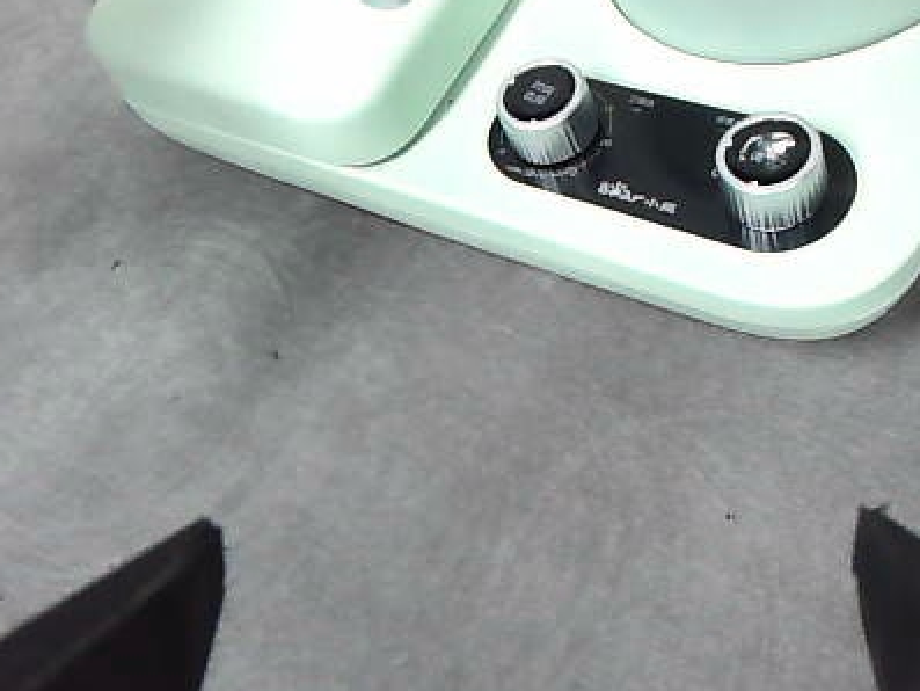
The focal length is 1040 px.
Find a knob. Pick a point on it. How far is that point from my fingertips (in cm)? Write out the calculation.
Where the fingertips would meet: at (546, 551), depth ≈ 12.3 cm
Knob: at (548, 107), depth ≈ 36.1 cm
Forward = object depth - fingertip depth = 36.1 - 12.3 = 23.8 cm
Right of the fingertips ≈ 0.3 cm
Down from the fingertips ≈ -9.6 cm
Straight-line distance = sqrt(forward^2 + right^2 + down^2) = sqrt(23.8^2 + 0.3^2 + (-9.6)^2) = 25.7 cm
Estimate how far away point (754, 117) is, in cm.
33.3
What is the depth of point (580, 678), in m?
0.33
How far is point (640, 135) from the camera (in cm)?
36.6
